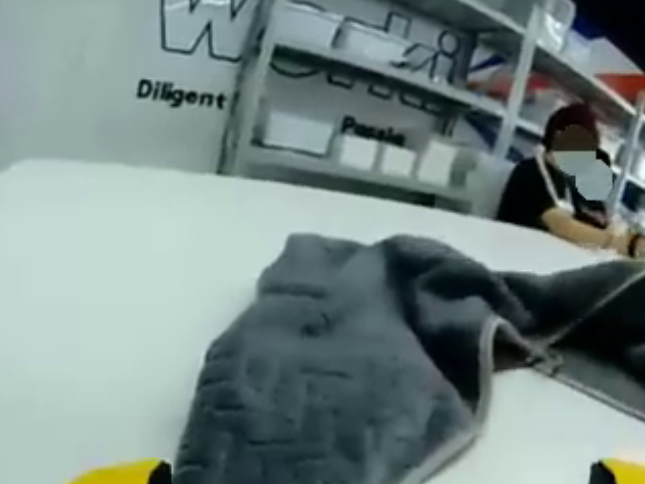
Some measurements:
Prompt: For this image, determine the depth of point column 617, row 190.
Response: The camera is 10 feet from point column 617, row 190.

Prompt: how far away is point column 121, row 15 from point column 631, row 133
Response: My estimate is 13 feet.

Prompt: Any idea how far point column 127, row 33 is from point column 617, row 190?
Response: Approximately 12 feet.

Prompt: How far does point column 631, row 133 lie from the point of view of this shot?
Response: Maybe 10 feet.

Prompt: Measured from the camera, is point column 174, row 448 farther than point column 121, row 15? (yes/no)
Response: No

Prompt: Can you tell how much farther the camera is from point column 152, row 64 than from point column 203, row 335?
Response: Around 6 feet deeper.

Prompt: Let me know the depth of point column 127, row 33.
Response: Approximately 7 feet.

